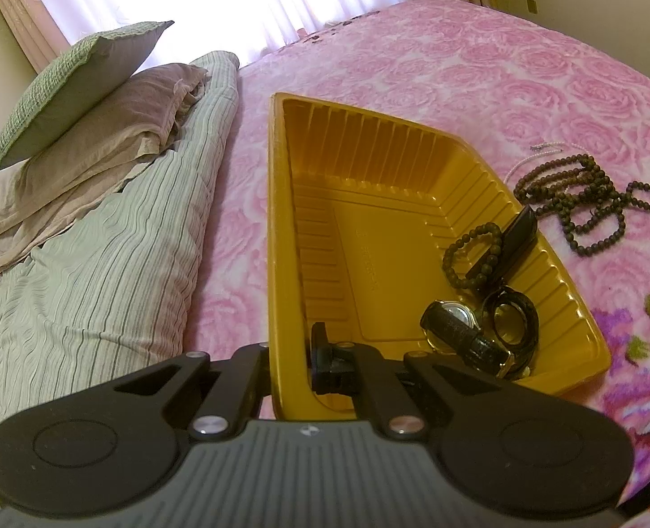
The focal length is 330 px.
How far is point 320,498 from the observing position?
0.041 meters

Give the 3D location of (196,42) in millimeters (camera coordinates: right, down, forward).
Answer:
(-690, -1202, 1430)

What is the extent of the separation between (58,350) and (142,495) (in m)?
0.295

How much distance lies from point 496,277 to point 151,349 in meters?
0.290

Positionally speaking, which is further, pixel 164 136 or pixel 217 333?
pixel 164 136

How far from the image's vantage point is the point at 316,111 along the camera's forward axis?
260 millimetres

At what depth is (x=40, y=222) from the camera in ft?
1.726

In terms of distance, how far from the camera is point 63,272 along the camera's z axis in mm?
324

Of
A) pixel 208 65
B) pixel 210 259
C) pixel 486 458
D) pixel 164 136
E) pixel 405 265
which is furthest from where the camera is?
pixel 208 65

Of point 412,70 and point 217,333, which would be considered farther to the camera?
point 412,70

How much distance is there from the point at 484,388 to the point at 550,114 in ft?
1.445

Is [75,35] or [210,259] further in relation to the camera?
[75,35]

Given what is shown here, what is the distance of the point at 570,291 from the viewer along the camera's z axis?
182 mm

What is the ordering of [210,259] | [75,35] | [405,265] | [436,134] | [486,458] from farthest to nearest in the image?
[75,35]
[210,259]
[436,134]
[405,265]
[486,458]

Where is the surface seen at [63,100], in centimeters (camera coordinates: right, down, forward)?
(-44.7, -27.7, 38.9)

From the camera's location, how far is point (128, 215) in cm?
38.1

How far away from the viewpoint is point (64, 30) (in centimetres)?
112.0

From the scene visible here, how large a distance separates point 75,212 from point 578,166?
0.803 m

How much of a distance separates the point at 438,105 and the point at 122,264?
47.7 centimetres

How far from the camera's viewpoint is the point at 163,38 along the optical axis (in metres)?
1.368

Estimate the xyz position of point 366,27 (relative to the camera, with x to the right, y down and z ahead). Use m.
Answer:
(0.145, -0.776, 0.894)

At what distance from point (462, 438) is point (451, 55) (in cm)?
72.7

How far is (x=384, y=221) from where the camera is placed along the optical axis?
0.277m
